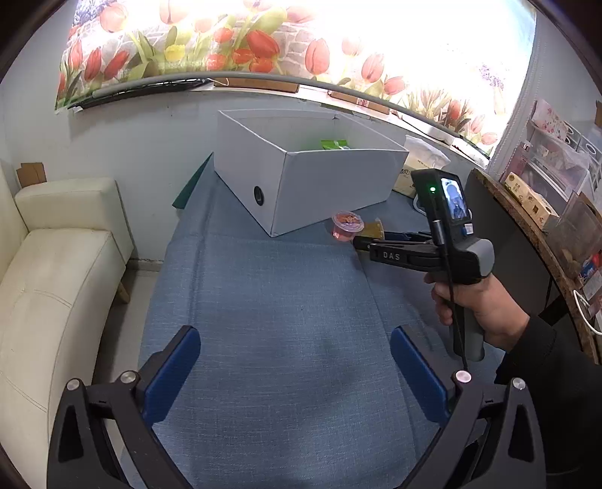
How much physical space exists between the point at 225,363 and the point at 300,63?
0.589 m

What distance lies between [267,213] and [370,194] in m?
0.203

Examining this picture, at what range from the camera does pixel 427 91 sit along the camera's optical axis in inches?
17.78

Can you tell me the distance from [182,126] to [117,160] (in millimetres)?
255

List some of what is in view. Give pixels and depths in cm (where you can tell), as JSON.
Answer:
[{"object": "red cup", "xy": [348, 224], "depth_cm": 31.0}, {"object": "box", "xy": [308, 180], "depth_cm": 26.5}, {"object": "cream sofa", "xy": [52, 270]}]

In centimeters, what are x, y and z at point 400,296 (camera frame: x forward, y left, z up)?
(28.1, -13.6, -4.8)

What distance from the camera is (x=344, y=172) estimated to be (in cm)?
29.4

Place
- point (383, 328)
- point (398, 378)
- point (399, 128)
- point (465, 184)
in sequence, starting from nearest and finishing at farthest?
1. point (398, 378)
2. point (383, 328)
3. point (399, 128)
4. point (465, 184)

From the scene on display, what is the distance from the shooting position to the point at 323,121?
1.471 ft

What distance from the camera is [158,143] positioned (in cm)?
50.5

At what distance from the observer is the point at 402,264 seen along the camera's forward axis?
8.62 inches

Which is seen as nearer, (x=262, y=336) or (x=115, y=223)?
(x=262, y=336)

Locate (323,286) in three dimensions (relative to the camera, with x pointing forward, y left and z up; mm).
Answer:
(267, -31, -31)

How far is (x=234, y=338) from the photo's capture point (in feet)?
0.672

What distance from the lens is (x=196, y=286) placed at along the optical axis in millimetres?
232

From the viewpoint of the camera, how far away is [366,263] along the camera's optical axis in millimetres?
309

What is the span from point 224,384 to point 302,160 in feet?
0.774

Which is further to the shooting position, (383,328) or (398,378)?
(383,328)
